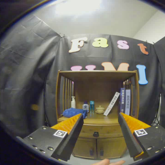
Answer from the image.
[INFO] more remote of the blue cloth at (x=74, y=112) and the drawer at (x=100, y=131): the blue cloth
[INFO] camera range gap the lidded cup at (x=100, y=109) over pixel (x=134, y=129): 555 mm
[INFO] far object pixel (x=44, y=71) vs the countertop at (x=97, y=118): pixel (x=44, y=71)
[INFO] distance from camera to pixel (x=97, y=100): 746 mm
[INFO] pixel (x=43, y=75) distance from lens: 868 mm
